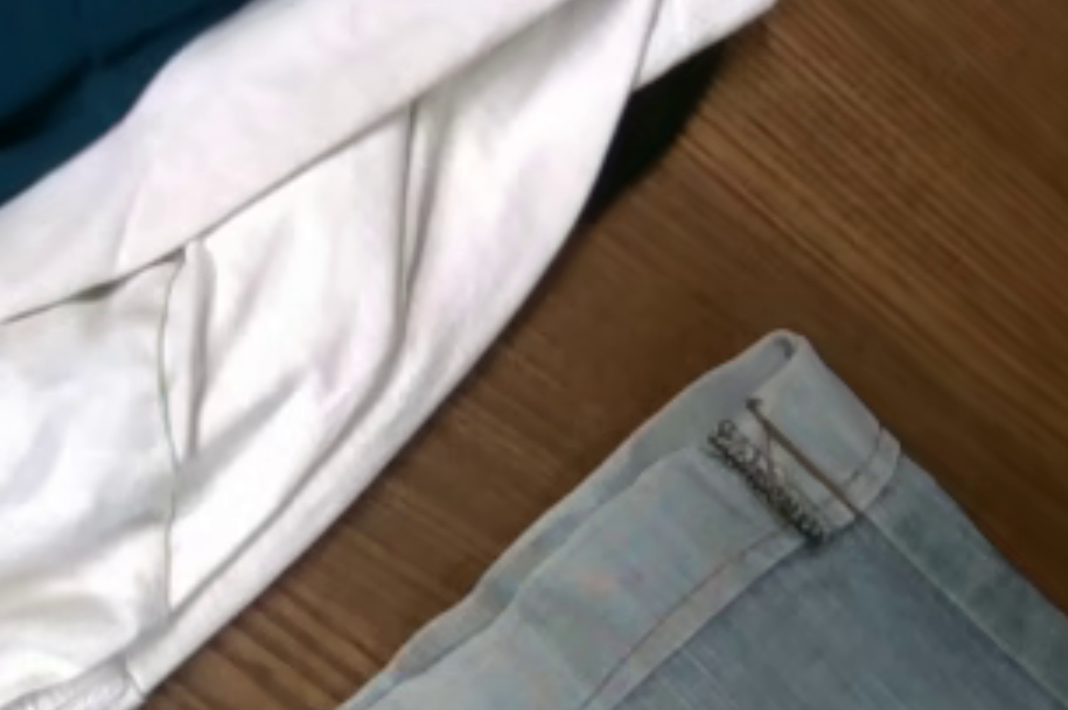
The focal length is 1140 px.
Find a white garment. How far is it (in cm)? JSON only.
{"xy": [141, 372], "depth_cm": 19.6}
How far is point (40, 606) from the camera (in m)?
0.208
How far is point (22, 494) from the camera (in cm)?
19.9
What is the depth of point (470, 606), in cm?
23.5
